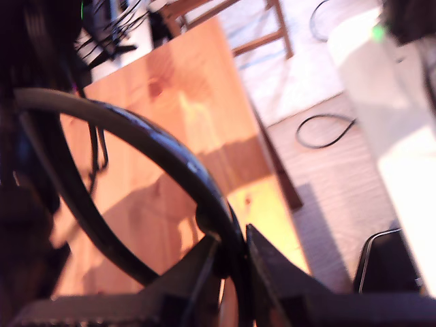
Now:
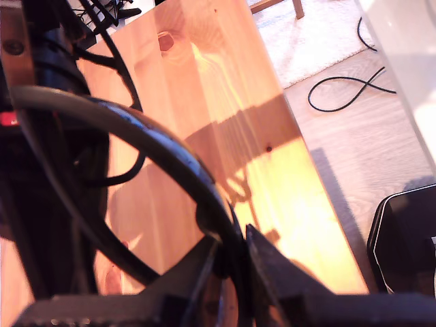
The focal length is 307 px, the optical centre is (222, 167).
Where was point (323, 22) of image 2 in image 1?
[312, 63]
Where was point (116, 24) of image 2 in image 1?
[111, 59]
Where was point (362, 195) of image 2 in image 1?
[348, 232]
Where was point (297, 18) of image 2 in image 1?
[286, 57]
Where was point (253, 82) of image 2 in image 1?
[235, 134]
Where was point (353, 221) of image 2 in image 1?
[340, 258]
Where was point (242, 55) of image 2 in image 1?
[225, 107]
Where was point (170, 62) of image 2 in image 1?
[158, 109]
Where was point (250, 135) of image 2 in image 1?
[230, 186]
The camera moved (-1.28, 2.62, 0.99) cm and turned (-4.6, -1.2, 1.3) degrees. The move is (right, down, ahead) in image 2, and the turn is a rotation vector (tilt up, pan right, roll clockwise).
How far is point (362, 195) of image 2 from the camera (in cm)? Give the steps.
Same point in image 1: (348, 232)
Lens distortion: small
Without the rotation = (348, 232) rotated by (4.6, 1.2, -1.3) degrees = (355, 204)
Shift in y = 204 - 195 = 9 px, too small to triangulate
Depth by eye ≈ 85.1 cm
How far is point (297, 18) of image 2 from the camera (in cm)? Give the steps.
Same point in image 1: (286, 57)
Lens distortion: small
Without the rotation = (286, 57) rotated by (4.6, 1.2, -1.3) degrees = (292, 26)
Shift in y = 26 - 18 = 8 px, too small to triangulate
Depth by eye ≈ 117.5 cm
